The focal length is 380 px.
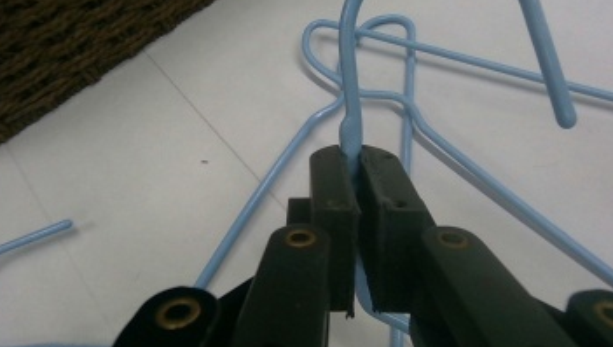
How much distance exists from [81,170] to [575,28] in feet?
0.944

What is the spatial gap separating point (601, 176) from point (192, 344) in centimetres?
20.2

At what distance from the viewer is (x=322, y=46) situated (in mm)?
223

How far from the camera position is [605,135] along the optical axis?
185 mm

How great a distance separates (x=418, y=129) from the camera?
196 millimetres

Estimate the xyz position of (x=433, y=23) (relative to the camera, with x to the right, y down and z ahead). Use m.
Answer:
(0.077, -0.091, 0.223)

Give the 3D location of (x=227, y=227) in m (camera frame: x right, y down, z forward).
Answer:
(-0.037, 0.026, 0.184)

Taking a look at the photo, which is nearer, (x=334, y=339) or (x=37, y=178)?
(x=334, y=339)

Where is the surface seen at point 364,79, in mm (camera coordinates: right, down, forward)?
(32, -53, 211)

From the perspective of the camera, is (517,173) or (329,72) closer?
(517,173)

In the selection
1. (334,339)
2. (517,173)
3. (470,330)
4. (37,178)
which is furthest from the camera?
(37,178)

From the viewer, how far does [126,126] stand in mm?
211

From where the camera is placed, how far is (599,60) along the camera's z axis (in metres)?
0.203

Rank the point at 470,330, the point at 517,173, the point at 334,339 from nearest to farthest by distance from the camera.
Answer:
the point at 470,330
the point at 334,339
the point at 517,173

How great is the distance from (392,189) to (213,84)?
6.38 inches

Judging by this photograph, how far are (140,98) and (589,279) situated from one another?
24.1 centimetres

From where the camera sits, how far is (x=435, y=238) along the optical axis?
0.071 m

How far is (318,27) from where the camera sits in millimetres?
223

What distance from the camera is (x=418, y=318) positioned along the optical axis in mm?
75

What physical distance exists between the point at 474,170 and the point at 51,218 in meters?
0.211

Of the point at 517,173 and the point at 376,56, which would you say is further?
the point at 376,56

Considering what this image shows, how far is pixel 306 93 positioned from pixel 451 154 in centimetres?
8.4

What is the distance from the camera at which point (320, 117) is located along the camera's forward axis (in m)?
0.201
